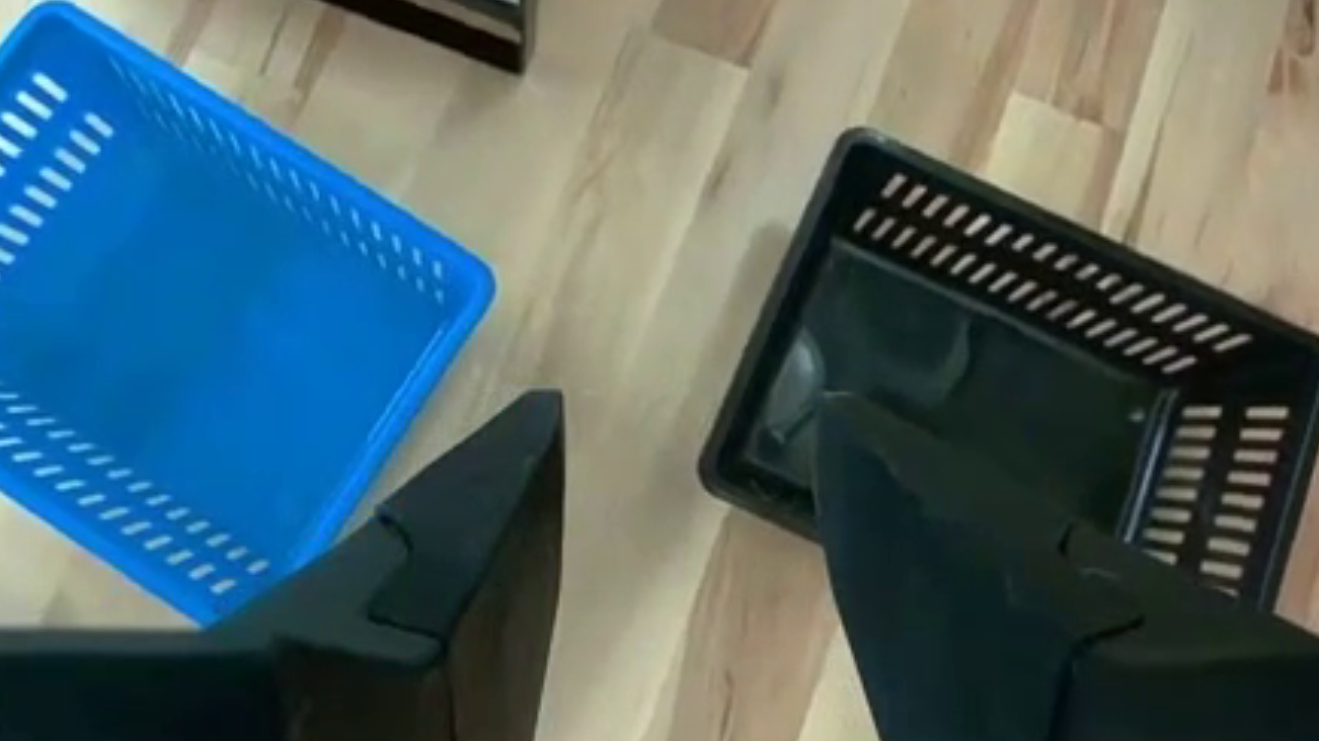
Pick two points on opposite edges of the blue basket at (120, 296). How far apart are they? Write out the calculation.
Real size ≈ 11.4 cm
Opposite edges: (10, 494), (258, 119)
Size in the image = √((258 − 10)² + (494 − 119)²) = 450 px
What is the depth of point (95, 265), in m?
0.313
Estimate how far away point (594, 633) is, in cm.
30.3
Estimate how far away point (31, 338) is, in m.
0.306
